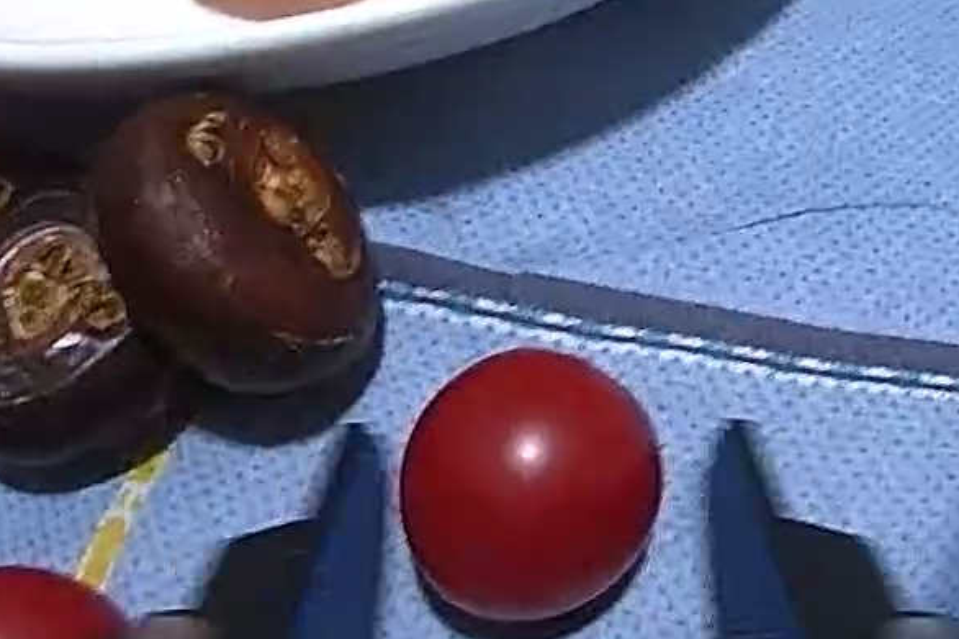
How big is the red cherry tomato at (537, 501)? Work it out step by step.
Physical span ≈ 3.0 cm
Edge pixels: (432, 396), (622, 587)
Apparent span = √((622 − 432)² + (587 − 396)²) = 269 px
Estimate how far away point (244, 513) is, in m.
0.126
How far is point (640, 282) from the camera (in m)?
0.145
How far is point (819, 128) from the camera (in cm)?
16.1
